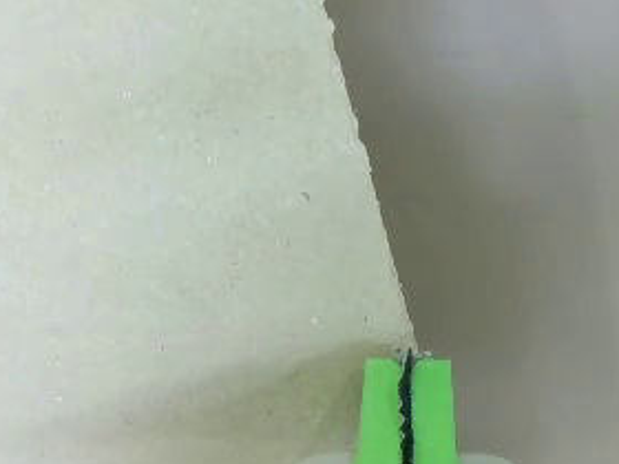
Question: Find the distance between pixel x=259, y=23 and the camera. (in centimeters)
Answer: 12.5 centimeters

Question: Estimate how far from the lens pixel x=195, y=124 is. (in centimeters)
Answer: 12.9 centimeters

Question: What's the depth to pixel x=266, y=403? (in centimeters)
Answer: 14.4 centimeters

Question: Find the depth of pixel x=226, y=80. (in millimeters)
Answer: 127 millimeters

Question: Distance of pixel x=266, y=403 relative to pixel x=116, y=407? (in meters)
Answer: 0.028 meters

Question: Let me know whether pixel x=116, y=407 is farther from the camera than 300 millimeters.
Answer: no

